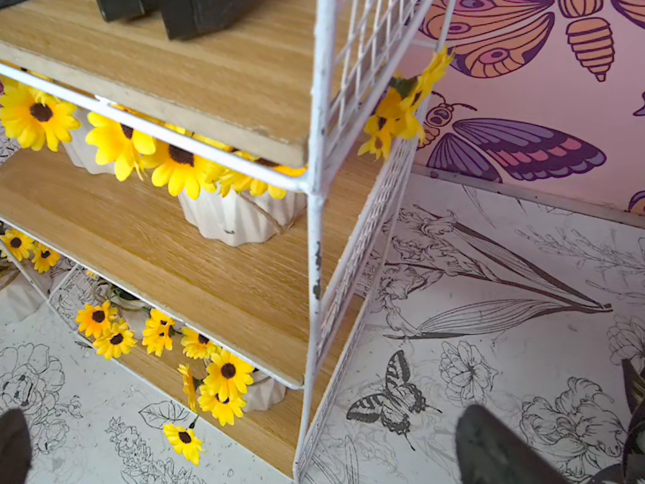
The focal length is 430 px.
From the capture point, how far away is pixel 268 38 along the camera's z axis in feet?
0.419

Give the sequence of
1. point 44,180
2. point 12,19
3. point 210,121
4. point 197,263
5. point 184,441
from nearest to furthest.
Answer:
point 210,121 < point 12,19 < point 197,263 < point 44,180 < point 184,441

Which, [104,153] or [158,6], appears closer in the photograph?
[158,6]

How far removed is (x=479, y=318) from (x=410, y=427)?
14.3 centimetres

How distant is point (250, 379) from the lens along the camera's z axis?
13.30 inches

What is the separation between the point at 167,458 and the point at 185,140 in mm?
414

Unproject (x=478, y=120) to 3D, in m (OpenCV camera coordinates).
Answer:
(0.197, -0.152, 0.602)

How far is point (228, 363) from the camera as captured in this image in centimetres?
33.6

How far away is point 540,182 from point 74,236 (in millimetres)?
599

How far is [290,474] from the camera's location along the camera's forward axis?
0.438 metres

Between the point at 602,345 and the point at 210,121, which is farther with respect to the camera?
the point at 602,345

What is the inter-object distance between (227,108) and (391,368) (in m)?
0.436

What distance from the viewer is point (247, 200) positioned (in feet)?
0.774

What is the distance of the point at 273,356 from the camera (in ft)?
0.797

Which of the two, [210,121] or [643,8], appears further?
[643,8]

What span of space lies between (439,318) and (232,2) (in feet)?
1.533

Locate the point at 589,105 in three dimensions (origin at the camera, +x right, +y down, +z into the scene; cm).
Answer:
(30.0, -15.1, 55.3)

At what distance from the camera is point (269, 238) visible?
282 mm

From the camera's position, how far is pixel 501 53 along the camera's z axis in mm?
527

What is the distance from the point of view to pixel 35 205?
291 millimetres

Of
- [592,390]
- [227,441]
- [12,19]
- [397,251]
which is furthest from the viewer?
[397,251]

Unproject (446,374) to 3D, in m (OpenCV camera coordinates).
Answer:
(0.123, 0.125, 0.508)

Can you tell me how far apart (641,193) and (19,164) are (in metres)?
0.709
